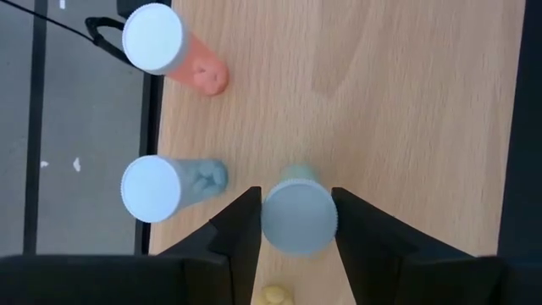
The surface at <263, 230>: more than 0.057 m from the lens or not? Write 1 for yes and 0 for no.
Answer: 1
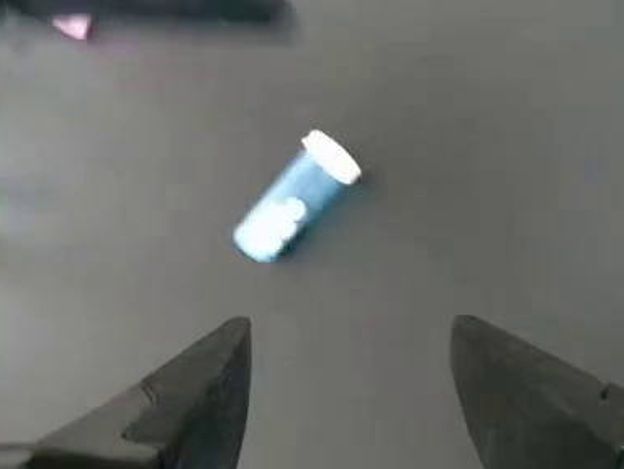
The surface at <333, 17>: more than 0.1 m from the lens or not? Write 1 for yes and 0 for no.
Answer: 1
